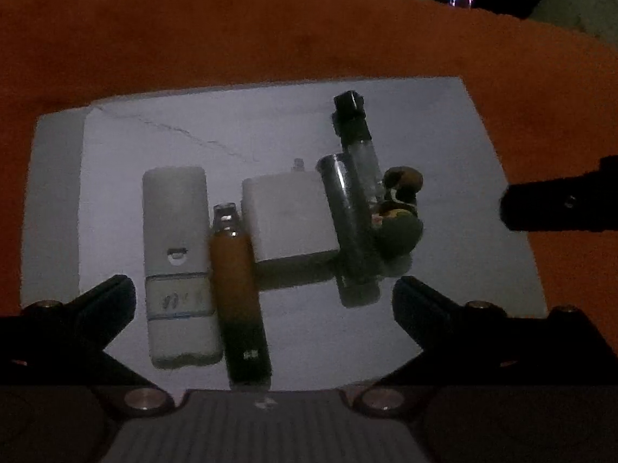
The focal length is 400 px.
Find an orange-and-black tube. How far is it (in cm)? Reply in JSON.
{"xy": [238, 297], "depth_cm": 23.9}
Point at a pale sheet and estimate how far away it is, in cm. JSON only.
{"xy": [458, 135], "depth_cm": 32.9}
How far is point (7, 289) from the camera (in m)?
0.236
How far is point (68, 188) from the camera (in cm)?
27.4
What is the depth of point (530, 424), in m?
0.044
